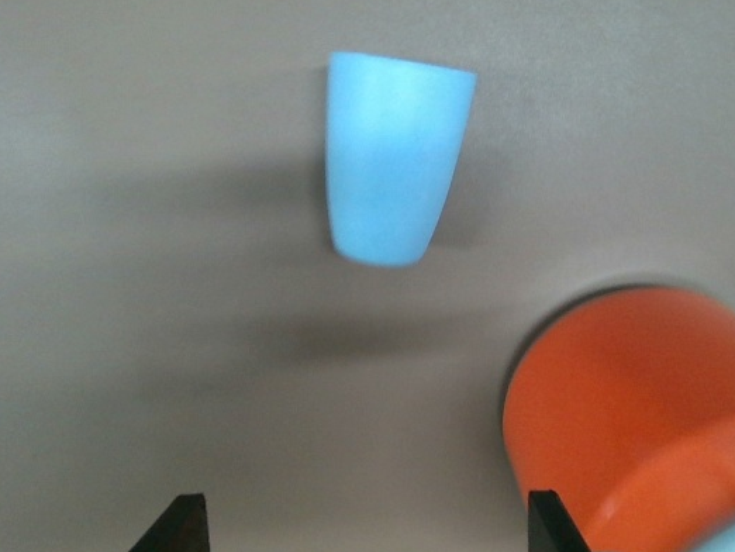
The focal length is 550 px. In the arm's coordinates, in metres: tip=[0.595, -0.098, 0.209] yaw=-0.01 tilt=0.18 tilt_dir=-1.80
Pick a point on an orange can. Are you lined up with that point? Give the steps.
Orange can: pixel (672, 420)
Spot straight below the gripper: (396, 305)
Gap right in the image ≈ 0.119 m
Gap up in the image ≈ -0.008 m
Image right, in the arm's axes = (cos(yaw), sin(yaw)) = (cos(-0.01), sin(-0.01)) = (1.000, -0.010)
Image up, in the arm's axes = (-sin(yaw), cos(yaw)) = (0.010, 1.000)
Move = gap right · image right + gap up · image up = 0.119 · (1.000, -0.010) + (-0.008) · (0.010, 1.000) = (0.119, -0.009) m
Goal = tip + move = (0.595, -0.098) + (0.119, -0.009) = (0.714, -0.107) m
Length of the move = √(0.119² + (-0.009)²) = 0.119 m
Lined up (within 0.02 m)? 0.119 ≥ 0.02, so no
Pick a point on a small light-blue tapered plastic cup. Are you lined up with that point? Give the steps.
Small light-blue tapered plastic cup: pixel (396, 113)
Spot straight below the gripper: (396, 305)
Gap right in the image ≈ 0.004 m
Gap up in the image ≈ 0.117 m
Image right, in the arm's axes = (cos(yaw), sin(yaw)) = (cos(-0.01), sin(-0.01)) = (1.000, -0.010)
Image up, in the arm's axes = (-sin(yaw), cos(yaw)) = (0.010, 1.000)
Move = gap right · image right + gap up · image up = 0.004 · (1.000, -0.010) + 0.117 · (0.010, 1.000) = (0.005, 0.117) m
Goal = tip + move = (0.595, -0.098) + (0.005, 0.117) = (0.600, 0.019) m
Length of the move = √(0.005² + 0.117²) = 0.117 m
Lined up (within 0.02 m)? 0.117 ≥ 0.02, so no
